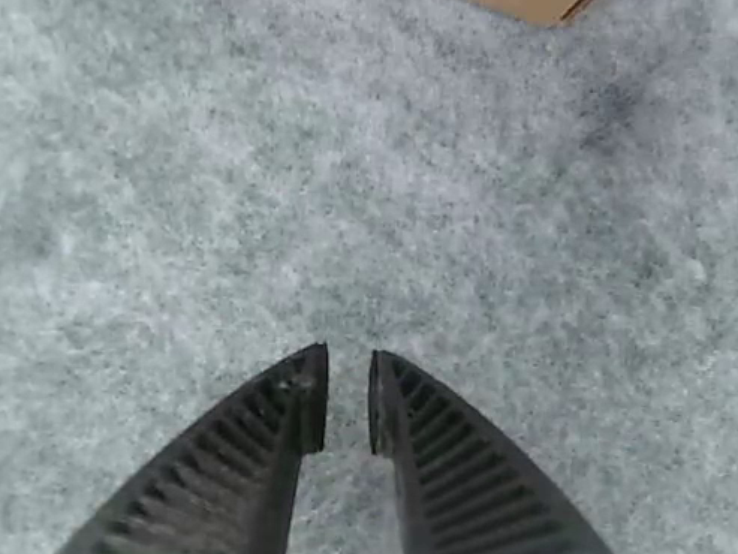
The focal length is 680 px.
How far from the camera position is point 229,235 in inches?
7.85

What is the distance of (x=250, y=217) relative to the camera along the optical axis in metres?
0.201

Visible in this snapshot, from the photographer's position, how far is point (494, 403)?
0.211 m

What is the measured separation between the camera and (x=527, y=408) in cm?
21.3

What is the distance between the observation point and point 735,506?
0.224 metres

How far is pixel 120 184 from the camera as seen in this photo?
0.640 feet

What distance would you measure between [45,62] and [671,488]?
23.0 cm

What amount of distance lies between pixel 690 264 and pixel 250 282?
14.3cm

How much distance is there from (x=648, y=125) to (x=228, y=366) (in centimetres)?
15.6

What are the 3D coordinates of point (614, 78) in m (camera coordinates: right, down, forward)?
(0.081, -0.065, 0.222)

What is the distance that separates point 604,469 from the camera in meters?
0.216

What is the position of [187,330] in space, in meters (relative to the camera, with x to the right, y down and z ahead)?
(-0.052, 0.015, 0.196)

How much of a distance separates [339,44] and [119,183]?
0.077m

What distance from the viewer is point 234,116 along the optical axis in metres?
0.201

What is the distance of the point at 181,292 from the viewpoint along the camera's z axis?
19.7 cm

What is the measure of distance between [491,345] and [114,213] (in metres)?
0.119

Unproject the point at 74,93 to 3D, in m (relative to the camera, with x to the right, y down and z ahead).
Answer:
(-0.084, -0.053, 0.195)

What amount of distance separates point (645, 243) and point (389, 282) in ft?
0.283
